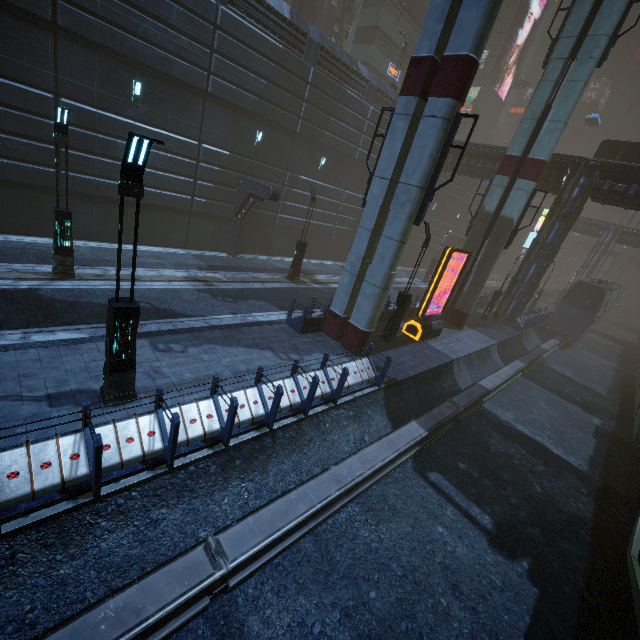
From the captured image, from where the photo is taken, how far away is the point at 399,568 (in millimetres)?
6902

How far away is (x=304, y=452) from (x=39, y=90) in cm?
1730

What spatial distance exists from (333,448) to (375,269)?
6401 mm

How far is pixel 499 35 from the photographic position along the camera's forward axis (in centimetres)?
4750

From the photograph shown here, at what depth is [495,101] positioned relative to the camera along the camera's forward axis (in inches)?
2106

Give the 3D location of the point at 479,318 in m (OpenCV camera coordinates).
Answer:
(12.34, -0.12, 24.75)

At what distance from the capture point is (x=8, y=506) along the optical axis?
477cm

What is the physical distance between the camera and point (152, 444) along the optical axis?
244 inches

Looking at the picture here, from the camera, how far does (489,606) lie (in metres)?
6.72

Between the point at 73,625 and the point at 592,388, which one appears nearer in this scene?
the point at 73,625

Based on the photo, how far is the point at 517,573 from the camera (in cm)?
759

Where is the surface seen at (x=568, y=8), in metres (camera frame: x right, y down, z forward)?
(12.35, -15.48, 15.91)

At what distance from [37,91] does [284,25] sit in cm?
1271

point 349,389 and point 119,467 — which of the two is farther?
point 349,389

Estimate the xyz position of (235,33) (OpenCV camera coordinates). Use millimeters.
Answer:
(-4206, -14262, 15930)

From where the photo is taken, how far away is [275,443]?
26.5ft

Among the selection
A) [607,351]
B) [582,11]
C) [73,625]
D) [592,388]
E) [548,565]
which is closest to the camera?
[73,625]

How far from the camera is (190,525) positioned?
6.26 metres

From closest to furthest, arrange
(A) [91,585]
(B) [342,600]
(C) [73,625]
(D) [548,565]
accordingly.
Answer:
(C) [73,625]
(A) [91,585]
(B) [342,600]
(D) [548,565]

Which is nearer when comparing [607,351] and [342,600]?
[342,600]

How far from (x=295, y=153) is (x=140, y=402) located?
19239 millimetres

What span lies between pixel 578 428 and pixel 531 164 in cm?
1368

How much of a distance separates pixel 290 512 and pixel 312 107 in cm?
2244
